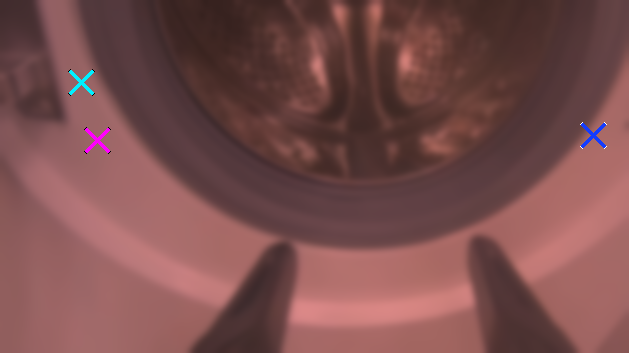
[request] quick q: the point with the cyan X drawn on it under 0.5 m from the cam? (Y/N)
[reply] Y
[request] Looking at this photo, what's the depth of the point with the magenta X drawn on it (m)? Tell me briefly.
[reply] Close to 0.304 m.
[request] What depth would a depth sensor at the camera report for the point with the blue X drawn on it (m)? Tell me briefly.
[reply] It's roughly 0.292 m from the lens.
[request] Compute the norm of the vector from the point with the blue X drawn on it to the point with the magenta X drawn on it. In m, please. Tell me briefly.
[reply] Somewhere around 0.340 m.
